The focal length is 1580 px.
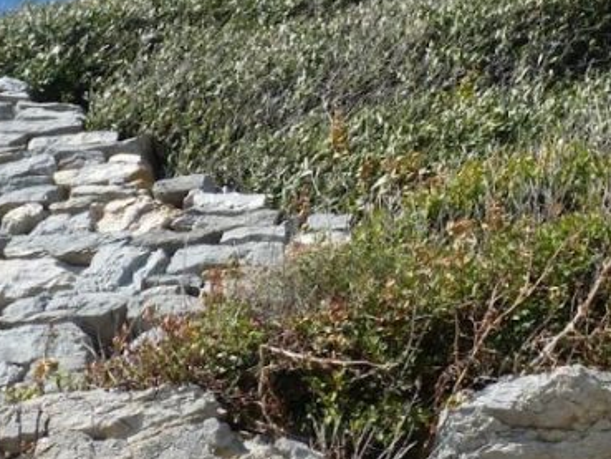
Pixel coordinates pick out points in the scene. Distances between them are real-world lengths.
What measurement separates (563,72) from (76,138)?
2.81 m

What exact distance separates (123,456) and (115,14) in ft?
20.7

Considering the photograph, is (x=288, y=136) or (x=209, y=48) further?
(x=209, y=48)

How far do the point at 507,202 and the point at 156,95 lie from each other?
3250 millimetres

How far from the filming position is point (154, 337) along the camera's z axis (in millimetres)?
6095

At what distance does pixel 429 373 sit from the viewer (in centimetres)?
544

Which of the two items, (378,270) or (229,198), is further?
(229,198)

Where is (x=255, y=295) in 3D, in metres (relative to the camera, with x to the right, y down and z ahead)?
(-0.18, 0.24, 5.87)

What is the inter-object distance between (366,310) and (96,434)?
1.02 m

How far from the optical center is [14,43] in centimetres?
1062

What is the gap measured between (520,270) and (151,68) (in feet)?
15.7

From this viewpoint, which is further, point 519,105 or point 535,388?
point 519,105

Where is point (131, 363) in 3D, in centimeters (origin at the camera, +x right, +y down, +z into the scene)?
(-63, 49, 581)

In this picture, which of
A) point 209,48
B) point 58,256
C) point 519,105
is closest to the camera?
point 58,256

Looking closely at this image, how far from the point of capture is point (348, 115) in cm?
873

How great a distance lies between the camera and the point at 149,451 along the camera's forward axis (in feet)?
17.0

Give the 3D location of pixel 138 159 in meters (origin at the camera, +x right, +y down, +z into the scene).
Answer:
(-0.87, -0.36, 8.36)

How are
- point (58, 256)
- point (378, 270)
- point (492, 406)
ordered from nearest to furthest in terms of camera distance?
point (492, 406) → point (378, 270) → point (58, 256)

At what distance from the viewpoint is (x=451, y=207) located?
678cm

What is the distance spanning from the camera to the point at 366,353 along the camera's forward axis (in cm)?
544

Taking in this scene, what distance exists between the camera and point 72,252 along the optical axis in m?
7.21

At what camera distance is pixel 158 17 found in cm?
1108

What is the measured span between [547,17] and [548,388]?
4.91m
